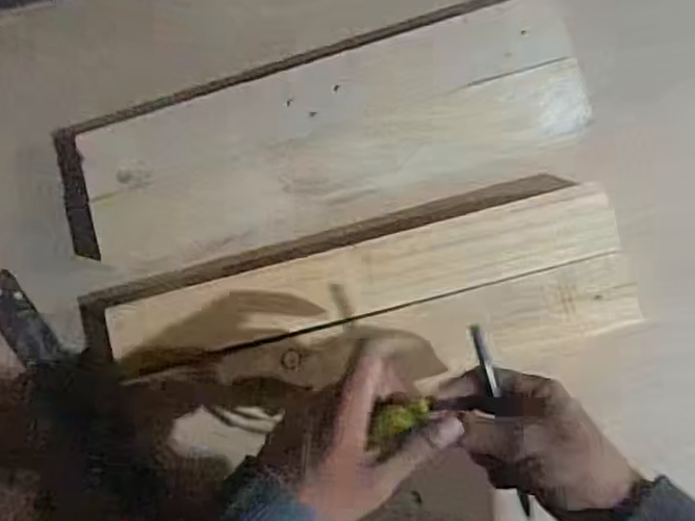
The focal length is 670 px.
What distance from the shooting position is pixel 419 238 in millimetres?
562

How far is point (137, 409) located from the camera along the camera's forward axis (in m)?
0.58

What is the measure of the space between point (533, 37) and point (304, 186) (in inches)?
8.94

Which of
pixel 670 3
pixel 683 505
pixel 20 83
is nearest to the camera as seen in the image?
pixel 683 505

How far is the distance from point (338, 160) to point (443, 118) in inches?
3.84

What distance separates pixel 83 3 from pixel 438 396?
49.1 cm

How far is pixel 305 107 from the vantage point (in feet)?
1.87

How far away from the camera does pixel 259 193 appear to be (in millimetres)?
593

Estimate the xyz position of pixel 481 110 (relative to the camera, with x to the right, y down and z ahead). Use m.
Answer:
(0.114, -0.128, 0.574)

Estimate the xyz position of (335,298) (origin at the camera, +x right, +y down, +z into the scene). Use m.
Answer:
(-0.010, 0.032, 0.559)

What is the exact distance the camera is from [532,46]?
55.2 cm

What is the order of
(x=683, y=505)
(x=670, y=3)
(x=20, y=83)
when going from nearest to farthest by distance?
(x=683, y=505) < (x=670, y=3) < (x=20, y=83)

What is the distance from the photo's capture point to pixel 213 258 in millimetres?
610

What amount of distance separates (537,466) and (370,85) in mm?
334

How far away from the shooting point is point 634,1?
53.9cm

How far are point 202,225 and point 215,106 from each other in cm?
10.5

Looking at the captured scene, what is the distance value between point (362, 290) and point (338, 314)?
2.8 centimetres

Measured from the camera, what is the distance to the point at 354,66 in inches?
22.35

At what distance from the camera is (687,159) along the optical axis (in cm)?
56.3

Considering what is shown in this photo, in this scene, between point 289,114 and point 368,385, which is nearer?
point 368,385

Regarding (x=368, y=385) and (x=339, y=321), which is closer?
(x=368, y=385)

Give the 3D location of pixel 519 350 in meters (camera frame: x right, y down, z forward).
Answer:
(0.137, 0.072, 0.539)

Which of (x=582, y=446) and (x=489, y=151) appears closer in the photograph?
(x=582, y=446)
